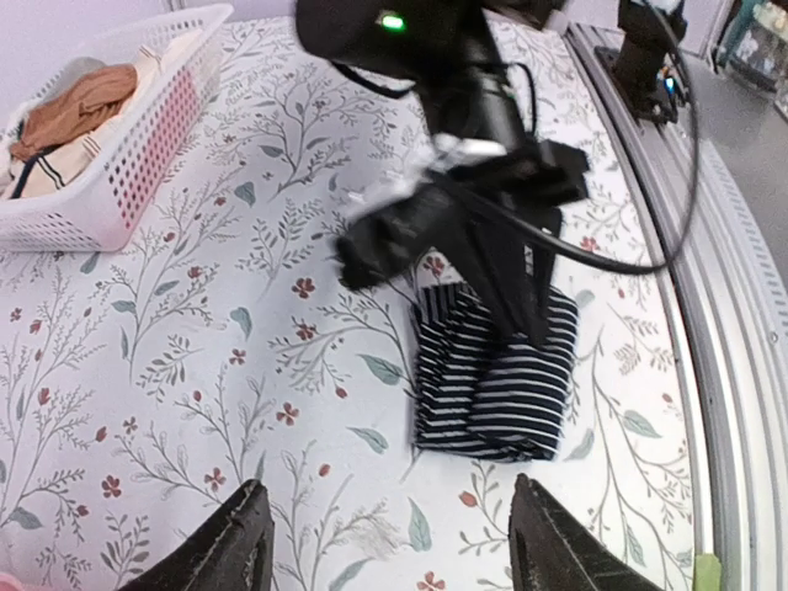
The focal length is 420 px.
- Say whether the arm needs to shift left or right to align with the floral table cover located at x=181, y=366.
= left
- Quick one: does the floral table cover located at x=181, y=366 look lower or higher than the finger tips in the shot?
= higher
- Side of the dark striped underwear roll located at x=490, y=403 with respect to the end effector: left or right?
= right
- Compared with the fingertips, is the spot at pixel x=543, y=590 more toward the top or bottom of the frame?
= bottom
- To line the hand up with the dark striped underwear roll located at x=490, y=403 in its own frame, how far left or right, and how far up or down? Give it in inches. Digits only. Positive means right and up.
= (2, -3)
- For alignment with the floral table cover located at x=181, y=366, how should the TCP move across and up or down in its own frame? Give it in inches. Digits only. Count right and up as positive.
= (-6, -3)
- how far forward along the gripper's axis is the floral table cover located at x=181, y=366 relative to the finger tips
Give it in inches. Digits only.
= 6
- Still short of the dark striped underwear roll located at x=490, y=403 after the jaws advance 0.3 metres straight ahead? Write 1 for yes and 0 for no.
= 0
